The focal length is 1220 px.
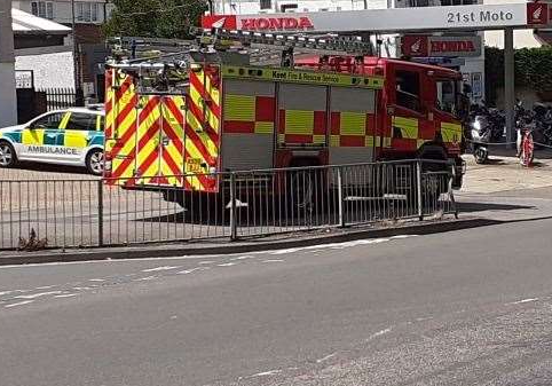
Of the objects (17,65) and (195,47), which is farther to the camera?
(17,65)

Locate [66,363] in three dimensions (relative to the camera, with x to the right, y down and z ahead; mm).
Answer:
(-1559, 1272, 9142)

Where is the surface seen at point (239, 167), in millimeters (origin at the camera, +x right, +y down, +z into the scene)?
(-570, -399, 19325)

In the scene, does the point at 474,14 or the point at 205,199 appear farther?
the point at 474,14

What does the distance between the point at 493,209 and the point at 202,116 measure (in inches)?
268

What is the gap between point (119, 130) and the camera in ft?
65.3

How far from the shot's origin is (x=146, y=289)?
1300cm

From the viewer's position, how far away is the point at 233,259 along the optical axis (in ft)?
51.9

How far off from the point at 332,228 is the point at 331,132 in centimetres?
326

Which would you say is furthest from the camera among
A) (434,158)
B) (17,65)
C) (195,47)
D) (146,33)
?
(146,33)

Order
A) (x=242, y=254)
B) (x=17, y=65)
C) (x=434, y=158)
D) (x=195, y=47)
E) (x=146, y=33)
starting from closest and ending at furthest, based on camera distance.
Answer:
(x=242, y=254) < (x=195, y=47) < (x=434, y=158) < (x=17, y=65) < (x=146, y=33)

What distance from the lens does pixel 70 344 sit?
991 cm

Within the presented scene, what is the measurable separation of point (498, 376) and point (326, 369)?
1.22 meters

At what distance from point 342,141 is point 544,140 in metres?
21.4

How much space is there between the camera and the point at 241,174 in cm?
1772

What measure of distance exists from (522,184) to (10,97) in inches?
546

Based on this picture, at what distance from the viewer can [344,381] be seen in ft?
27.6

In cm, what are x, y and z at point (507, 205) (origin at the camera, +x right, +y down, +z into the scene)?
(453, 25, 2388)

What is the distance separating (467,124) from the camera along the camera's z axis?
1362 inches

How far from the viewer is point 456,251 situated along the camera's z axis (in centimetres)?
1615

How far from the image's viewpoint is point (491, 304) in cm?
1159

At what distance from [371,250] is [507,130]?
73.5 feet

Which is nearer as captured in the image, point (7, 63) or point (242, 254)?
point (242, 254)
